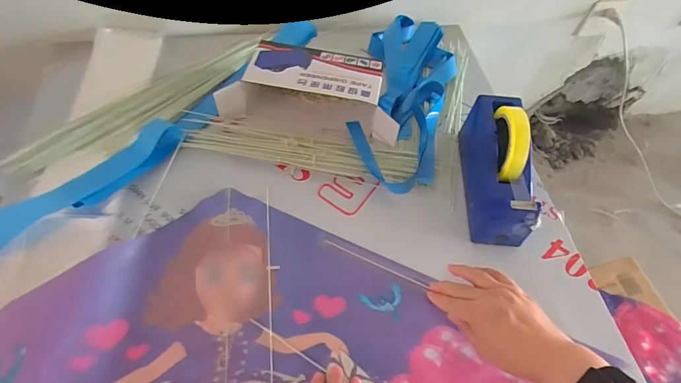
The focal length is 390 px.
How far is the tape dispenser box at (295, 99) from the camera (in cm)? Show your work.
Edges: (213, 94), (398, 124)
Actual span ≈ 30.6 cm
Span in pixels = √((398 - 213)² + (124 - 94)²) = 187 px
Distance from the camera = focal length × actual span / span in pixels = 390 × 30.6 / 187 = 63.8 cm
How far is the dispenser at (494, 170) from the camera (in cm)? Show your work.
Edges: (488, 94), (508, 246)
Actual span ≈ 21.4 cm
Span in pixels = √((508 - 488)² + (246 - 94)²) = 153 px
Distance from the camera = focal length × actual span / span in pixels = 390 × 21.4 / 153 = 54.5 cm
